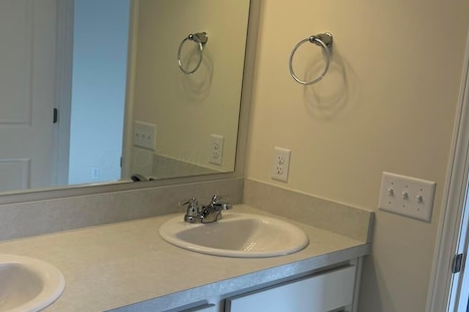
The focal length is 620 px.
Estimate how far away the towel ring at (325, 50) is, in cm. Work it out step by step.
Opposite edges: (311, 35), (311, 85)
Actual size ~ 16.8 cm
Apparent size = 85 - 35 = 50 px
Depth = focal length * actual size / apparent size = 620 * 16.8 / 50 = 208.3 cm
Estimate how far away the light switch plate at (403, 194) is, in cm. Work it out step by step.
Opposite edges: (379, 191), (433, 202)
Actual size ~ 16.6 cm
Apparent size = sqrt((433 - 379)**2 + (202 - 191)**2) = 55 px
Depth = focal length * actual size / apparent size = 620 * 16.6 / 55 = 187.1 cm
